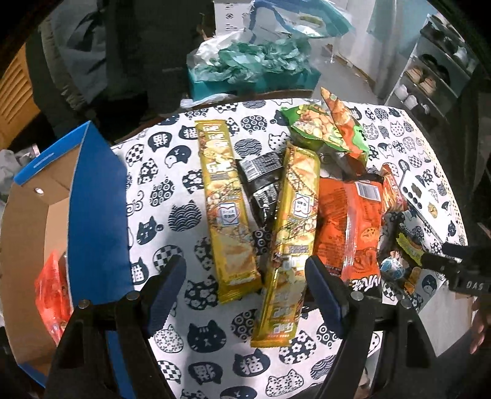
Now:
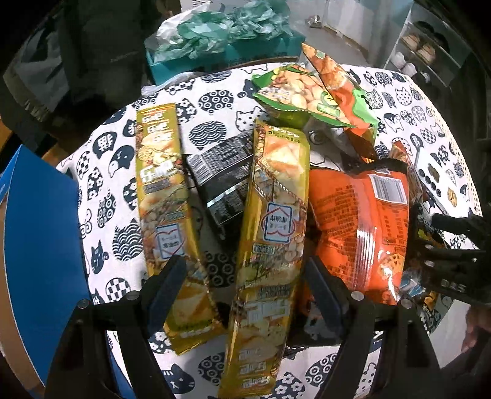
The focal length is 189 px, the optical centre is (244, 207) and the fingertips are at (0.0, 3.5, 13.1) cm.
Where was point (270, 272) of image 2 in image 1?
[296, 236]
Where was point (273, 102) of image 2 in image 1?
[302, 132]
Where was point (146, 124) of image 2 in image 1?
[207, 132]
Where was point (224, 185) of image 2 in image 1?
[266, 182]
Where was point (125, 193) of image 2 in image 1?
[184, 181]
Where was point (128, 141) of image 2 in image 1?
[184, 142]
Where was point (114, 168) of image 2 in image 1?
[172, 161]
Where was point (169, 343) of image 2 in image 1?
[210, 299]
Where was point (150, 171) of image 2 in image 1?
[214, 166]
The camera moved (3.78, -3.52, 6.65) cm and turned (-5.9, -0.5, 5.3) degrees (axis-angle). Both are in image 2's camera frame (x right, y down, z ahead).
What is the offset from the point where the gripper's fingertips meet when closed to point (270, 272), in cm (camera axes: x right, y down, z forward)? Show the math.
In image 1: (296, 236)
Lens distortion: small
Corrected for the turn = (296, 236) rotated by (5.9, 0.5, -5.3) degrees = (299, 211)
Parallax in y = 211 - 272 = -61 px
Pixels from centre = 211 - 207 = 4 px
Depth = (focal length × move down - pixels from centre × move ahead) / parallax = (189 × (-3.52) - 4 × 6.65) / (-61) = (-665.28 - 26.6) / (-61) = -691.88 / (-61) = 11.3 cm
Right of the camera ≈ 1.6 cm
Down from the camera ≈ 4.1 cm
Offset = (right, down, depth) - fingertips = (1.6, 4.1, 11.3) - (0.0, 3.5, 13.1) = (1.6, 0.6, -1.8) cm
Between the fingers? yes
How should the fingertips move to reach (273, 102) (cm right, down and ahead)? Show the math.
In image 1: (302, 132)
Lens distortion: too large to triangulate
Depth by eye ≈ 11.9 cm
Right of the camera ≈ 2.1 cm
Down from the camera ≈ -7.5 cm
Offset = (right, down, depth) - fingertips = (2.1, -7.5, 11.9) - (0.0, 3.5, 13.1) = (2.1, -11.0, -1.2) cm
Between the fingers? no
